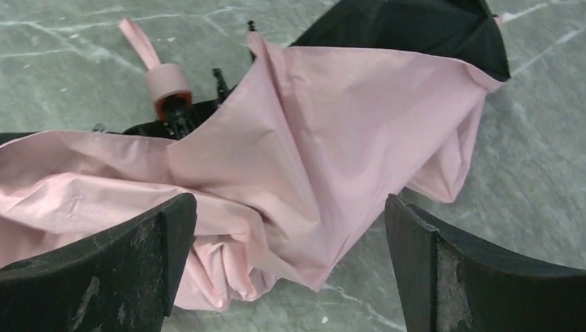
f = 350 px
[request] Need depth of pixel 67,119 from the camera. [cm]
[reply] Around 29.2 centimeters
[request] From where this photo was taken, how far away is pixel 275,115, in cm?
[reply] Around 15.2 centimeters
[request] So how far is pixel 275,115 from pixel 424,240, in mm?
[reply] Around 81 millimeters
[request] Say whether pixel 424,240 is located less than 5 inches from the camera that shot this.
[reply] Yes
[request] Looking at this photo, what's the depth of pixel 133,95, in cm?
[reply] Around 29.6 centimeters
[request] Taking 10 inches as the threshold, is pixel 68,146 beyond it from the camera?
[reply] No
